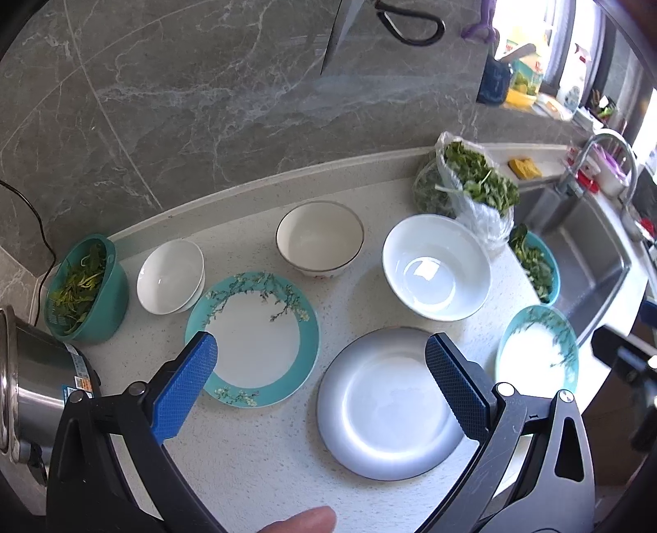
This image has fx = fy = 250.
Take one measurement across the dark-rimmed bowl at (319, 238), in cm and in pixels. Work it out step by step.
True size ≈ 10.2 cm
Edges: (287, 212), (353, 261)
Apparent size = √((353 - 287)² + (261 - 212)²) = 82 px
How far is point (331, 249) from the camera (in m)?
0.343
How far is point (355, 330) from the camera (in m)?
0.294
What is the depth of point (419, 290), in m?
0.313
